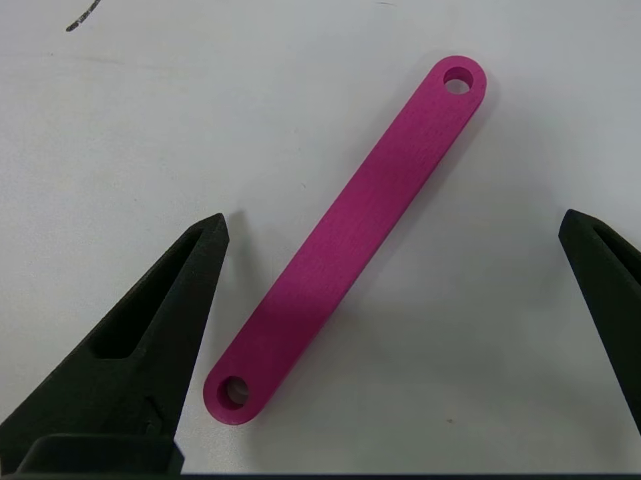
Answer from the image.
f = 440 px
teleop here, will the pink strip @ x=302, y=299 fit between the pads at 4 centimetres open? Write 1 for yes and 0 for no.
1
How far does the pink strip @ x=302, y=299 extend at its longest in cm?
~12.8 centimetres.
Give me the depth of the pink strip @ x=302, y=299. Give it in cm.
~12.2 centimetres.
